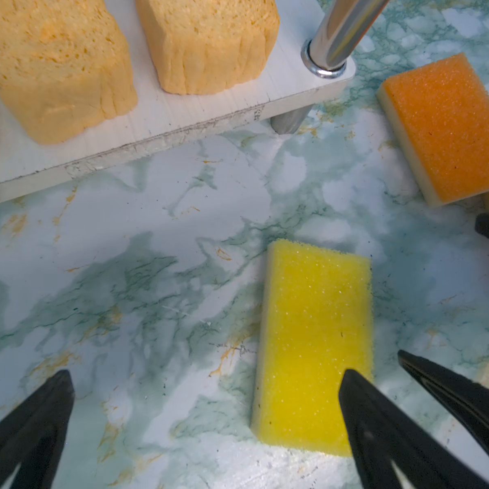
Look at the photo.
If the orange sponge at 466,155 rolls and bumps the bright-yellow foam sponge at 316,321, does the bright-yellow foam sponge at 316,321 get pushed right or left as the camera sees it?
Answer: left
Fill the blank with right or left so the sentence is correct for the camera view: 'The gripper is not to the ___ of the orange sponge at 466,155.'
Answer: right
